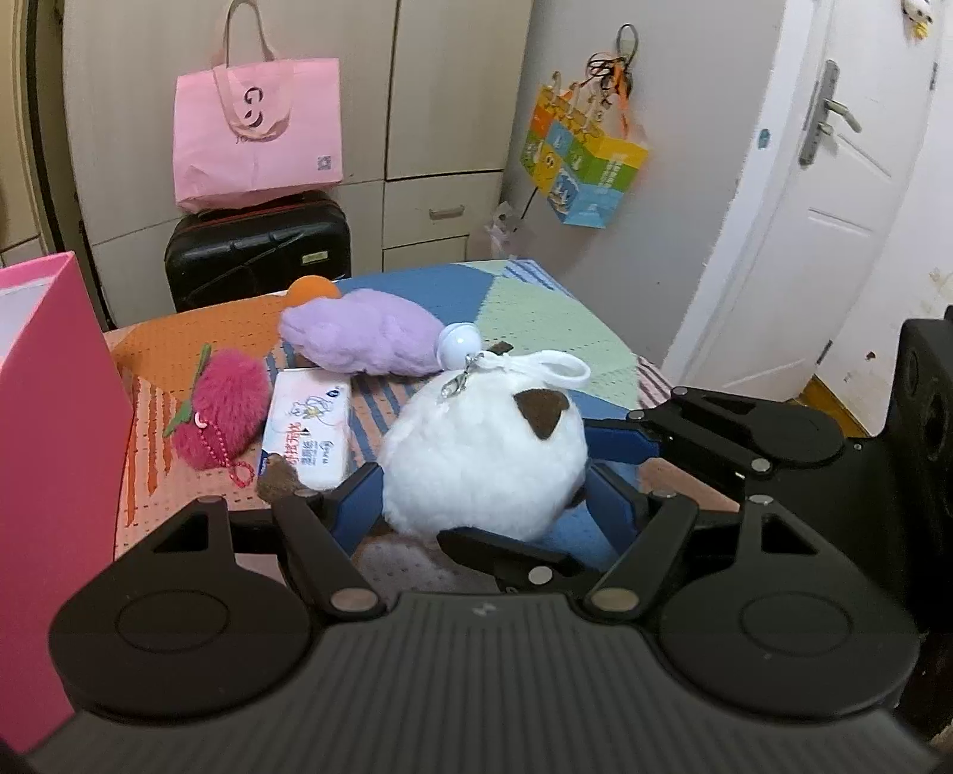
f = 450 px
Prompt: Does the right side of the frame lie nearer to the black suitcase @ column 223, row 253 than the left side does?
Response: no

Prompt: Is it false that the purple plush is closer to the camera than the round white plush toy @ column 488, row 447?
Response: yes

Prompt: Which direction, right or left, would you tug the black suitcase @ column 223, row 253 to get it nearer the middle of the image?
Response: right

